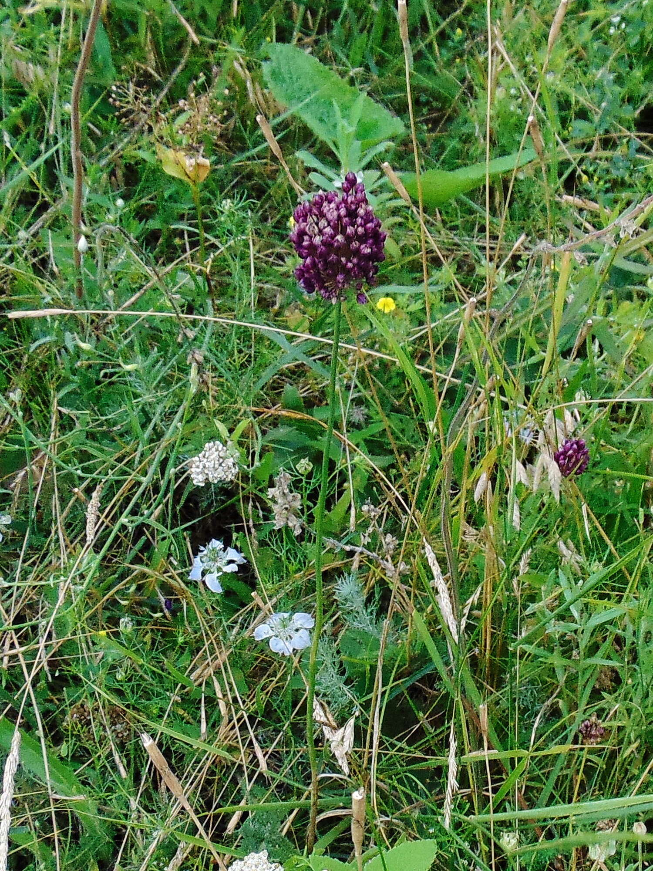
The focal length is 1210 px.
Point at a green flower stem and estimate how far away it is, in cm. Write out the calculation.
Position in the image: (319, 582)
Edge pixels: (306, 844), (337, 304)
Apparent size = √((337 - 306)² + (844 - 304)²) = 541 px
True size ≈ 21.8 cm
Depth = focal length · true size / apparent size = 1210 · 21.8 / 541 = 48.8 cm
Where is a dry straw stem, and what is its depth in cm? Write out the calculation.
Position in the image: (175, 785)
Edge pixels: (142, 733), (220, 862)
Apparent size = √((220 - 142)² + (862 - 733)²) = 151 px
True size ≈ 6.1 cm
Depth = focal length · true size / apparent size = 1210 · 6.1 / 151 = 48.9 cm
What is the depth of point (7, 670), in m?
0.635
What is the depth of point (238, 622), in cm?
65.1
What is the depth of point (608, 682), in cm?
58.1
